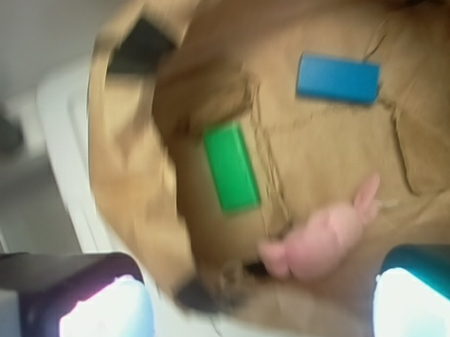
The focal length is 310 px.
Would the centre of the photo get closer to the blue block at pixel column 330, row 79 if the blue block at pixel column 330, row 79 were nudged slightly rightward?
no

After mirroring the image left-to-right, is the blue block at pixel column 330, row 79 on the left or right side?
left

